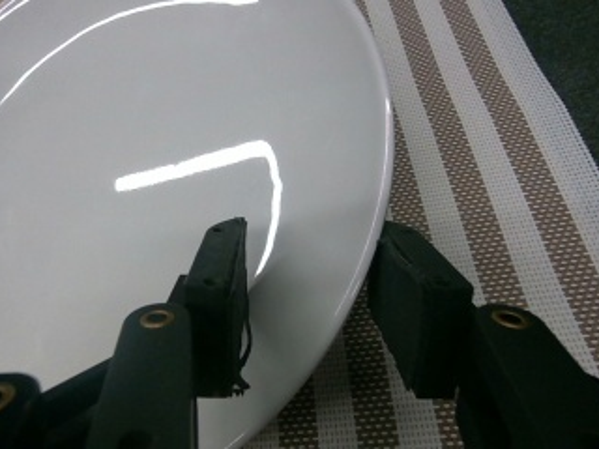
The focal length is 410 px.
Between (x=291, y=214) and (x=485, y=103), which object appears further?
(x=485, y=103)

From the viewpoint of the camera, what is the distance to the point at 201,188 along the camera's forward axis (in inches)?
5.23

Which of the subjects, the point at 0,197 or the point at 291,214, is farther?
the point at 0,197

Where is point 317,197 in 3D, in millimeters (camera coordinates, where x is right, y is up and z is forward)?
(4, 7, 106)

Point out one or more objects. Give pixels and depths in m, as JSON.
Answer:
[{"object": "plate", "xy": [109, 188], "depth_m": 0.145}]

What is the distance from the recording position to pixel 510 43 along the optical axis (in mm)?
185

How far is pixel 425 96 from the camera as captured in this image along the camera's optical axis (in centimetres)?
17.8

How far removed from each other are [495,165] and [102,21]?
178 millimetres

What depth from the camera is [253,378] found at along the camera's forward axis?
85 millimetres

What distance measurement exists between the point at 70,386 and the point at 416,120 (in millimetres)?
155

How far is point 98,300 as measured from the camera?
11.9 centimetres

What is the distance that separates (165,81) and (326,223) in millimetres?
104

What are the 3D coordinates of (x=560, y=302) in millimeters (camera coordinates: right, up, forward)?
(80, -24, 129)

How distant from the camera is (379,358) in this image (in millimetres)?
128

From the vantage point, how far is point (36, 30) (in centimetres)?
17.5

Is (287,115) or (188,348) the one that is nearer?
(188,348)

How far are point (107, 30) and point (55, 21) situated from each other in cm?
2.5

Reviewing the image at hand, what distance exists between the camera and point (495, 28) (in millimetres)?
191
